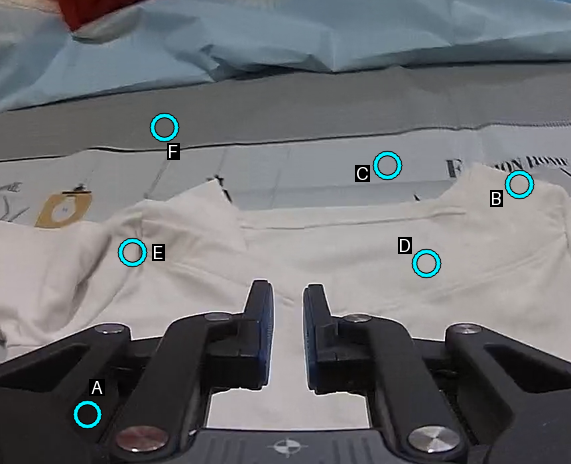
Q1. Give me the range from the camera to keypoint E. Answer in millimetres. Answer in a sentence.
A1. It's about 444 millimeters away.

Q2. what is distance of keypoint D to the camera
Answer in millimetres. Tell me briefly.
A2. Maybe 380 millimeters.

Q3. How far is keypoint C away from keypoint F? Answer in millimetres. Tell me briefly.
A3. Estimated: 292 millimeters.

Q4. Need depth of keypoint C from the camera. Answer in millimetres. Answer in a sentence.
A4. It's 478 millimeters away.

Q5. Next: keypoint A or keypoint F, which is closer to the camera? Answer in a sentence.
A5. I'd say keypoint A.

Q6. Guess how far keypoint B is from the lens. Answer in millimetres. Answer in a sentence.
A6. It's about 419 millimeters away.

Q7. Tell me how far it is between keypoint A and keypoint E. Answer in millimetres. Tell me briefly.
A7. Looks like 391 millimeters.

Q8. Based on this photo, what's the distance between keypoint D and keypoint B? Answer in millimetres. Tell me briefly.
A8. Approximately 129 millimeters.

